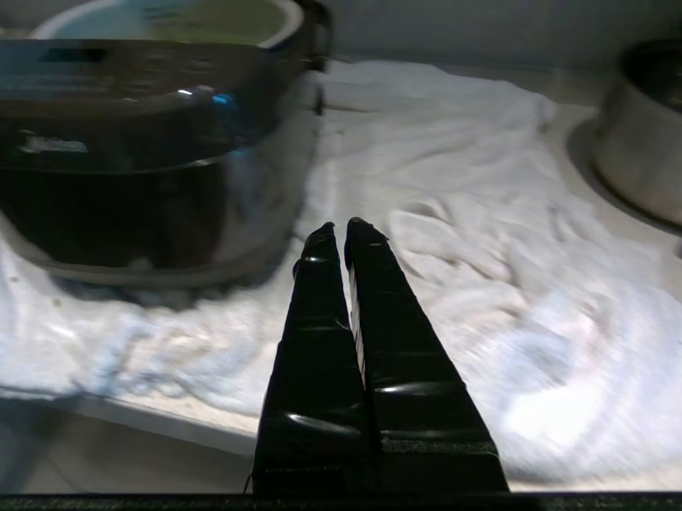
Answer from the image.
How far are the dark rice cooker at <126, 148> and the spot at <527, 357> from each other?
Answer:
27.2cm
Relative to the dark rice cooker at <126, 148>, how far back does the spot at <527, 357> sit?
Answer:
3.9cm
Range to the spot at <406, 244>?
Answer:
41.6cm
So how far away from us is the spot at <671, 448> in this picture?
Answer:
31.2cm
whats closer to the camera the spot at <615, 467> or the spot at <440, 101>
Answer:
The spot at <615, 467>
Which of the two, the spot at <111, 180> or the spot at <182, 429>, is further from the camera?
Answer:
The spot at <182, 429>
